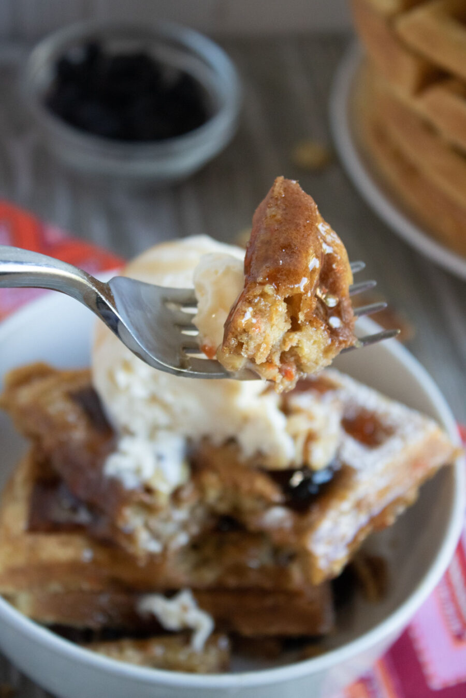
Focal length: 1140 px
Given the point at (x=394, y=116) and the scoop of vanilla ice cream at (x=177, y=395), return the one closer to the camera.
a: the scoop of vanilla ice cream at (x=177, y=395)
b: the point at (x=394, y=116)
Answer: a
Given the fork tines at (x=203, y=365) and the point at (x=35, y=410), return the one closer to the camera.
a: the point at (x=35, y=410)
b: the fork tines at (x=203, y=365)
Answer: b
Checking: how far is the point at (x=216, y=600) from my camera right now?
a: 165 millimeters
b: 317 millimeters
Answer: b
I'd like to know the distance between the fork tines at (x=203, y=365) and the scoop of vanilla ice cream at (x=177, y=395).
a: 59 millimeters
b: 10 millimeters
c: 18 millimeters
d: 33 millimeters
Answer: d
What's the range from the camera to the point at (x=320, y=529)?
a: 55 millimeters
b: 304 millimeters
c: 172 millimeters
d: 98 millimeters
Answer: b
The point at (x=394, y=116) and the point at (x=216, y=600): distance?
a: 208 millimeters
b: 45 millimeters
c: 125 millimeters
d: 75 millimeters
Answer: a
Give an estimate of the distance between the point at (x=35, y=410) and the point at (x=320, y=529).
a: 41 millimeters
b: 88 millimeters
c: 188 millimeters
Answer: b
